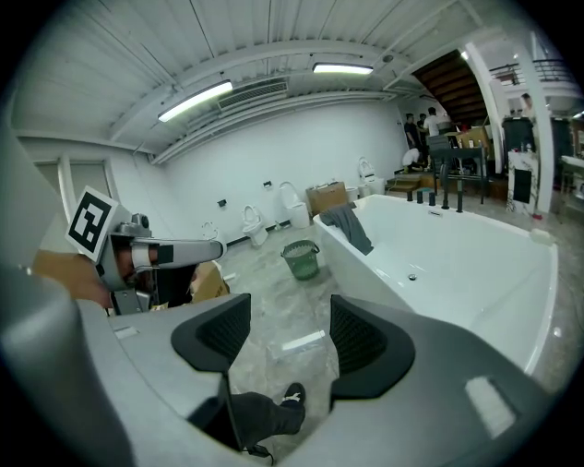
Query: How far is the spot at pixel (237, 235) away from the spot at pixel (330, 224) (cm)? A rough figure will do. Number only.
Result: 250
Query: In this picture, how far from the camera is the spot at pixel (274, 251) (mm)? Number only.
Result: 2200
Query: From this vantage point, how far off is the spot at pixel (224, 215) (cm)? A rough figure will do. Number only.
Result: 297
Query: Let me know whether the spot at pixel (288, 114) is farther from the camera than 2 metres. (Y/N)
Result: Y
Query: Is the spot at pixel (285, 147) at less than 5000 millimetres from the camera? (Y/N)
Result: Y
